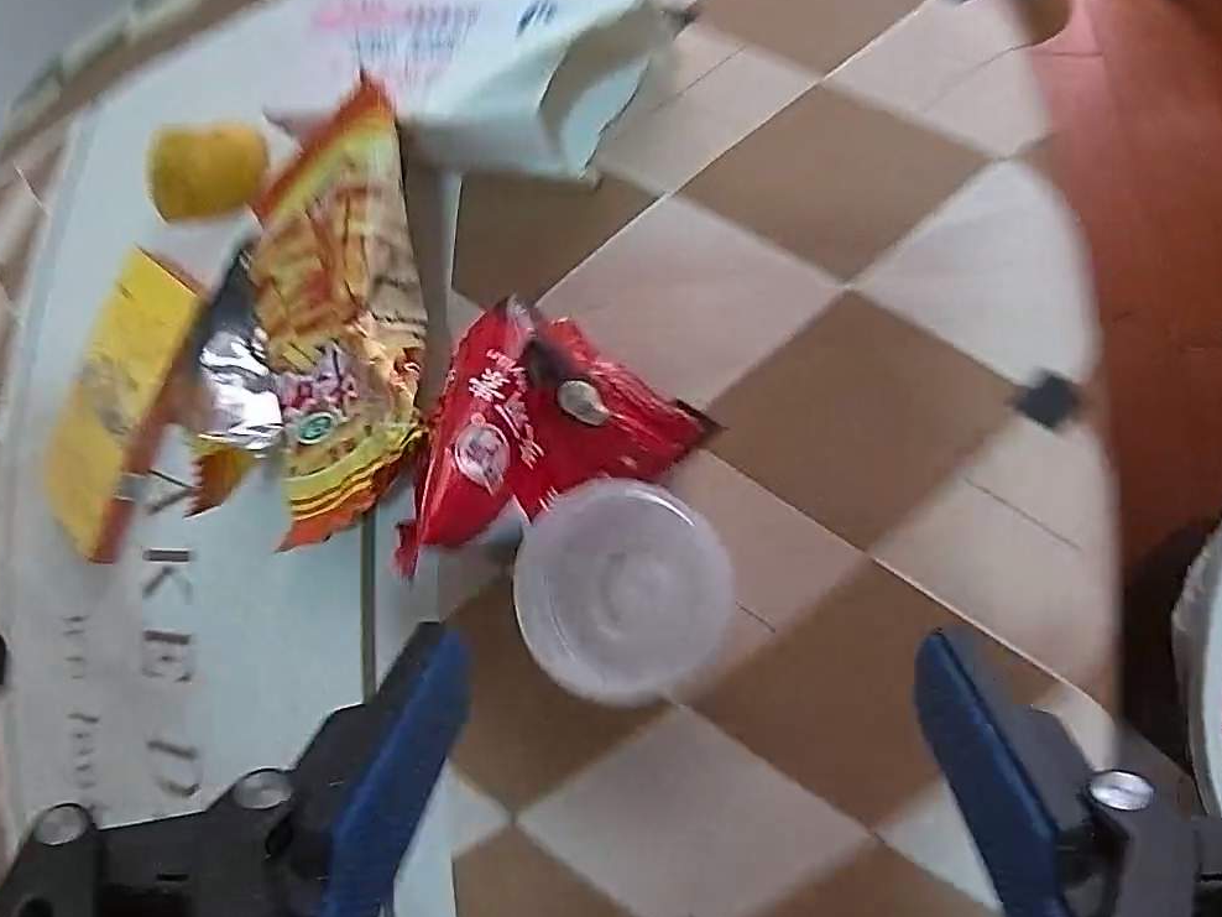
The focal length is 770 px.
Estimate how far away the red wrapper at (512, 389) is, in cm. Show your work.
Actual size ≈ 3.9 cm
Edge pixels: (482, 314), (555, 497)
Apparent size = √((555 − 482)² + (497 − 314)²) = 197 px
Depth = focal length × actual size ÷ apparent size = 770 × 3.9 ÷ 197 = 15.2 cm
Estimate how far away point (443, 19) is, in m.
0.167
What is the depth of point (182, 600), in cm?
19.3
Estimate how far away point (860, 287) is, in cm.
16.3
